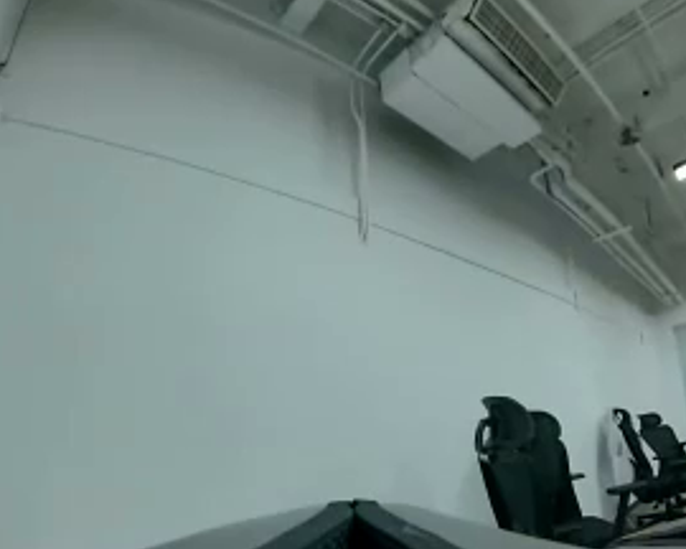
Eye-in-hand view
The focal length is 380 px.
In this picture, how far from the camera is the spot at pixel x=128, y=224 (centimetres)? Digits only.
125.3
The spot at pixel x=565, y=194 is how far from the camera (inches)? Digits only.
105.4
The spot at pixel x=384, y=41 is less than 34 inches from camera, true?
No.
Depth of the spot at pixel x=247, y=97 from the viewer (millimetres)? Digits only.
1750
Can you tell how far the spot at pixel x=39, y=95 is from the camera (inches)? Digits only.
47.0
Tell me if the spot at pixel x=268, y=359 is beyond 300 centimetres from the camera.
No.
